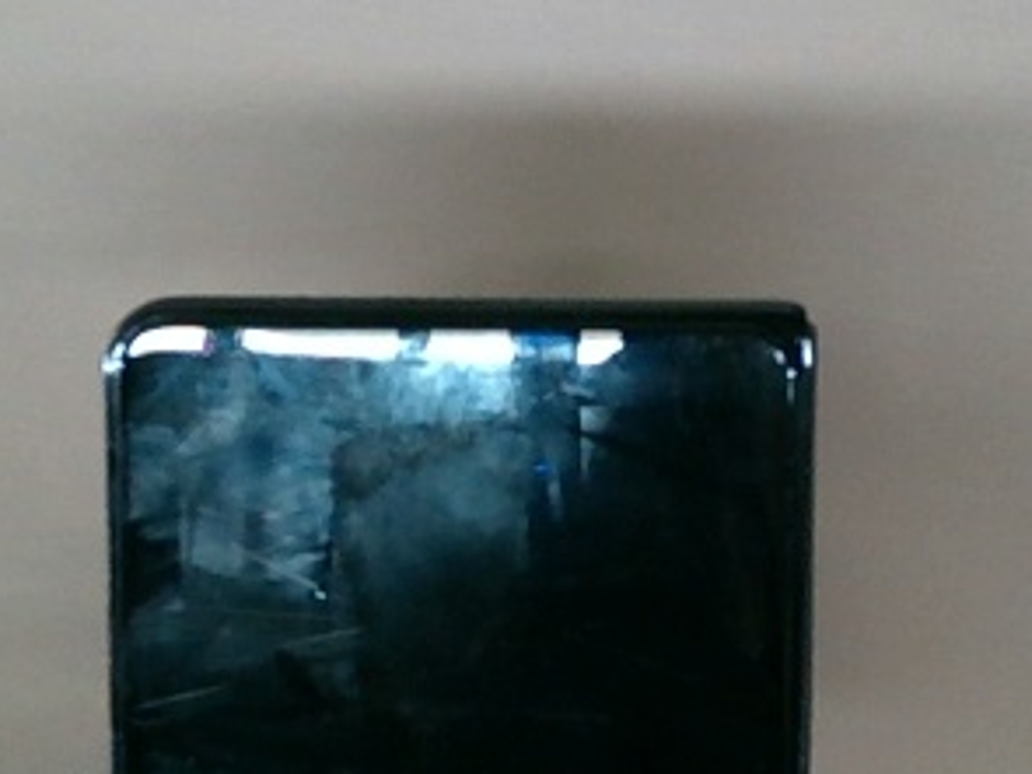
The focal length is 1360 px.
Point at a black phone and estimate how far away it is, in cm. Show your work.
Position in the image: (463, 562)
Edges: (113, 723), (806, 723)
Span in pixels = 806 − 113 = 693 px
True span ≈ 6.9 cm
Depth = focal length × true span ÷ span in pixels = 1360 × 6.9 ÷ 693 = 13.5 cm
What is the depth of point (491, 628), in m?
0.13
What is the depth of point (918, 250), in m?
0.24
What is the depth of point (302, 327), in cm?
13.3
